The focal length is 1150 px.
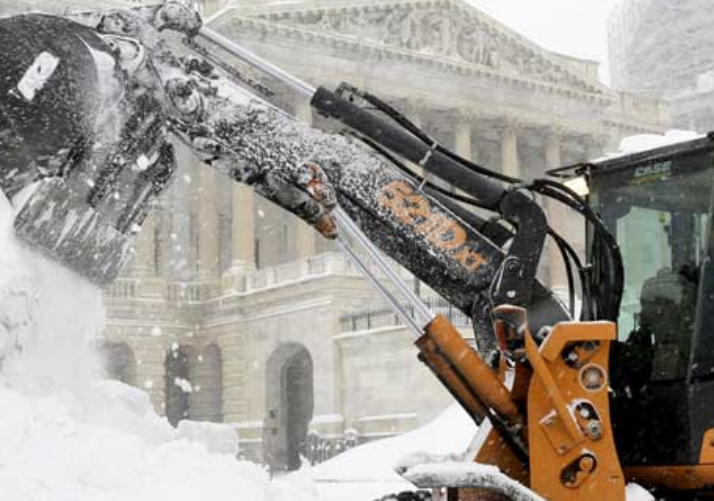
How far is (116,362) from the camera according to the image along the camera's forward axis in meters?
36.9

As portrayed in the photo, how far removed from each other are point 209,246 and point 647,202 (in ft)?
115

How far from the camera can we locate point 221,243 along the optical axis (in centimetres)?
4312

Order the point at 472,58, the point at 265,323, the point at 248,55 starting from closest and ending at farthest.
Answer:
the point at 248,55 < the point at 265,323 < the point at 472,58

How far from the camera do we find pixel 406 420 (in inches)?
1278

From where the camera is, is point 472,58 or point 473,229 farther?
point 472,58

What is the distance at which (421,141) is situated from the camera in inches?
226

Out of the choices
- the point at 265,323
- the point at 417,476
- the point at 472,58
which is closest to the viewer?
the point at 417,476

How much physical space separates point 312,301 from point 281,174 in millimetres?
30791

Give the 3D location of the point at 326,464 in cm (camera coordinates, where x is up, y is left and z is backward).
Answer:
(-416, 57, -2287)

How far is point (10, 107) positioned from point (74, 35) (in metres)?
0.43

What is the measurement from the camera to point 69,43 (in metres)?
5.29

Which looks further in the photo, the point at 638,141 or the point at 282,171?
the point at 638,141

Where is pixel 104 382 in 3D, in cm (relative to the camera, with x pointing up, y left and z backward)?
(-67, 128, -609)

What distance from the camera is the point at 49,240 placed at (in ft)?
17.9

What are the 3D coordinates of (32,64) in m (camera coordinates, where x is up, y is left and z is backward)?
(0.82, 1.43, -5.26)

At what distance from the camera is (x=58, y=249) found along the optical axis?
5528mm

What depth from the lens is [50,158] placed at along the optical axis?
5.31 metres

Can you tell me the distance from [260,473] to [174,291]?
3505 cm

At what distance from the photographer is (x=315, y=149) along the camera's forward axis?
5.49 meters

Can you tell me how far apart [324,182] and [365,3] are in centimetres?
3767

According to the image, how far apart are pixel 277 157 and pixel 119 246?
0.97 m

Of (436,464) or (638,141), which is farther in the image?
(638,141)
